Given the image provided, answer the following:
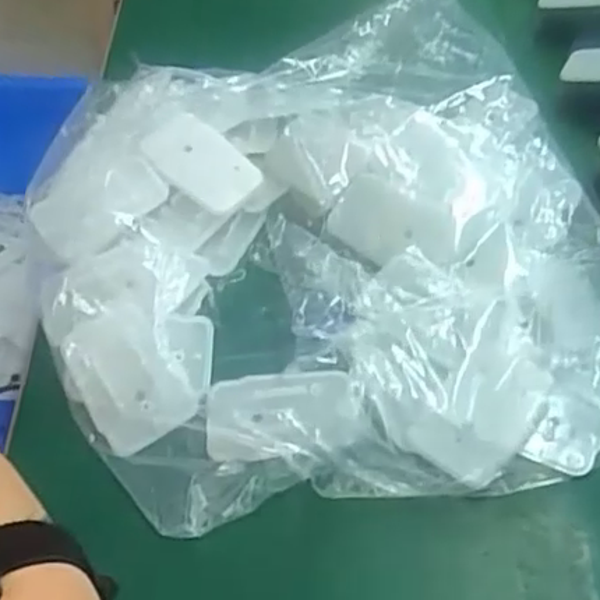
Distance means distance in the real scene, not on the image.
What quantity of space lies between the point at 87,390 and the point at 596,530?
0.232m

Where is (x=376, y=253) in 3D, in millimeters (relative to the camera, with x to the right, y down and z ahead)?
(41, -25, 426)

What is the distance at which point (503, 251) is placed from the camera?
40.5 centimetres

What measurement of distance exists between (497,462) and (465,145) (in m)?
0.188

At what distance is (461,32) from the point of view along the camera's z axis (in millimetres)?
461

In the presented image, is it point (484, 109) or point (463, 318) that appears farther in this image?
point (484, 109)

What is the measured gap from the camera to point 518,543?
32.6 cm

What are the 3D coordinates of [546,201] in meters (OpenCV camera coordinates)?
(0.134, -0.054, 0.427)

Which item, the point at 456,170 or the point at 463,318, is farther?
the point at 456,170

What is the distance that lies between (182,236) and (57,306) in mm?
76

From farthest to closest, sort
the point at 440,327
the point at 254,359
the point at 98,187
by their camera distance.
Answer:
the point at 98,187
the point at 254,359
the point at 440,327

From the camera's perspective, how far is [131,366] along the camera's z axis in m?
0.381

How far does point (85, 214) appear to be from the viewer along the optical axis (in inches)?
17.15

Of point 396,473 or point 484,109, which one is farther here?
point 484,109

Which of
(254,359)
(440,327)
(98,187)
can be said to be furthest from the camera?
(98,187)

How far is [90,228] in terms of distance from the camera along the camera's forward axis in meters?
0.434

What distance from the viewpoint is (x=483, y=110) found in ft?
1.483

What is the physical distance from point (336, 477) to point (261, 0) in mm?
1161

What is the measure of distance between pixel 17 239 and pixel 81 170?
322mm

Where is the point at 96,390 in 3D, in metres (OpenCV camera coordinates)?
(-0.093, 0.041, 0.377)

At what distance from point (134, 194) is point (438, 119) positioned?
0.577 ft

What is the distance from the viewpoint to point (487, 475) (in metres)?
0.342

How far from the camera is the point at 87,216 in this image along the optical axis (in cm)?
43.6
